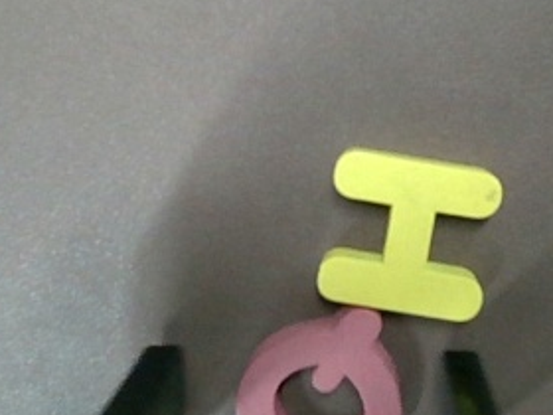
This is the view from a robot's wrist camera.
How far does the spot at (508, 248) lie from the point of view of this shot (centimeters)? Just the number.
Answer: 14.8
Camera-to-spot at (478, 279) range (centimeters)? Just the number.
Answer: 15.1
how far the spot at (113, 226) from the spot at (411, 242)
(in centimeters) Just the number.
Answer: 6.0
In this picture, how far from the camera is the spot at (411, 242) (centimeters)? Just the number.
Answer: 14.2
What is the depth value of the spot at (113, 226) (centimeters)? Just the number.
Answer: 15.9
Next, the distance between the spot at (478, 279) and the spot at (143, 135). (in centimeters) Just the number.
Answer: 7.2
Checking: how far is the spot at (143, 135) from my camera right now (centimeters)? Just the number.
Answer: 15.4
